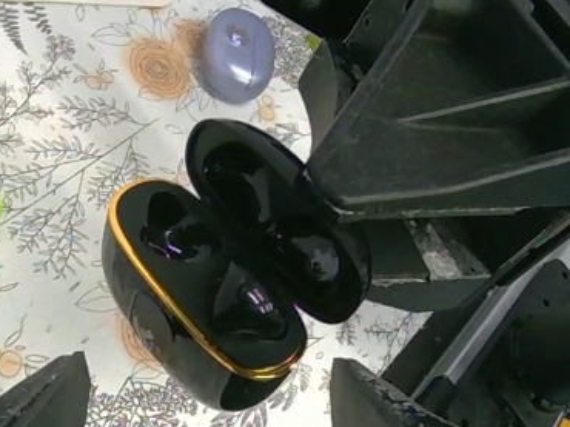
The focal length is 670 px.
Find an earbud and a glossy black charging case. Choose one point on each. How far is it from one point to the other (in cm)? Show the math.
Earbud: at (247, 313), depth ≈ 13.4 cm
Glossy black charging case: at (233, 255), depth ≈ 14.0 cm
Gap in the image plane ≈ 1.2 cm
Depth gap = 14.0 − 13.4 = 0.6 cm
Distance = √(gap in the image plane² + depth gap²) = √(1.2² + 0.6²) = 1.3 cm
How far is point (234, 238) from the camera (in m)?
0.144
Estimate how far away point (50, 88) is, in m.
0.372
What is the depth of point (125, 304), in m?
0.147
